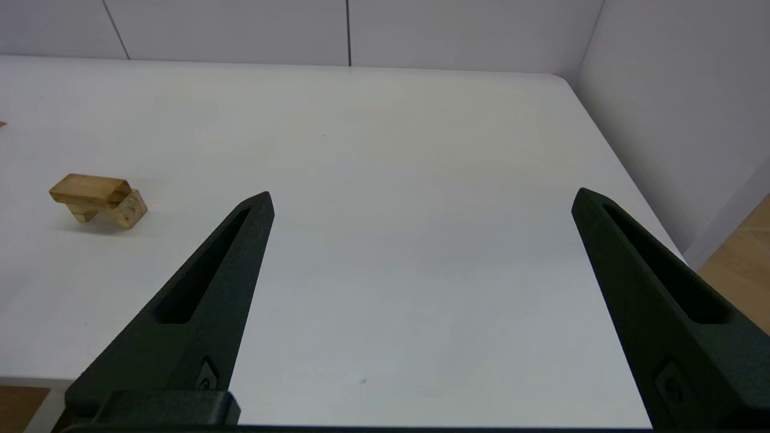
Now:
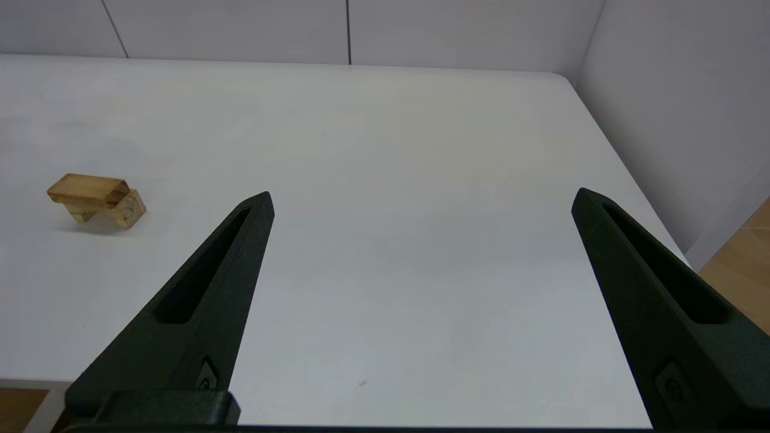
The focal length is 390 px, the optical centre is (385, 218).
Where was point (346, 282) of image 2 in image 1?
[346, 282]
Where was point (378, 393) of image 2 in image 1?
[377, 392]
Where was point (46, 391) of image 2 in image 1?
[47, 389]
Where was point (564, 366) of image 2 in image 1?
[563, 366]
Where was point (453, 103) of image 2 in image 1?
[453, 104]
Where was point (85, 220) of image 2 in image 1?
[87, 220]
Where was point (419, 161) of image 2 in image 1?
[419, 162]
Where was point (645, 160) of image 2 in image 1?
[643, 161]
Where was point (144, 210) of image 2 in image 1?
[145, 210]
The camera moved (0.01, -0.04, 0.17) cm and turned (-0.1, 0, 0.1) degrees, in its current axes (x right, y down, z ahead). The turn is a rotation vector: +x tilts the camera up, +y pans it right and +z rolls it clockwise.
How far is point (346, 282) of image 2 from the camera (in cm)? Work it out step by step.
Match in image 1: (346, 282)
Lens distortion: small
With the camera's turn undone = (346, 282) rotated by (0.1, 0, -0.1) degrees = (346, 281)
Shift in y = 281 − 282 = -1 px, too small to triangulate
Depth by eye ≈ 33.4 cm
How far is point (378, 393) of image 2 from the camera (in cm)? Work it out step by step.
Match in image 1: (377, 392)
Lens distortion: small
With the camera's turn undone = (377, 392) rotated by (0.1, 0, -0.1) degrees = (377, 391)
Shift in y = 391 − 393 = -2 px, too small to triangulate
Depth by eye ≈ 26.4 cm
